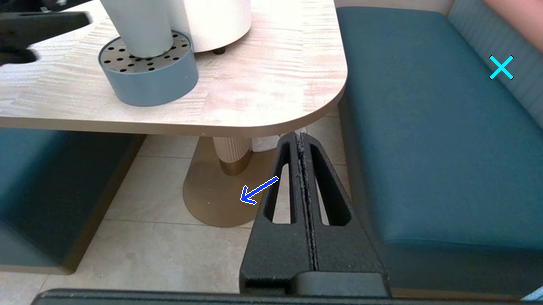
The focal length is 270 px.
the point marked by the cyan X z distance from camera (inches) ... 37.5
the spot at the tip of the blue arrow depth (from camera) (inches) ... 44.3
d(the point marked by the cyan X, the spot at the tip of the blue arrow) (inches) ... 42.2
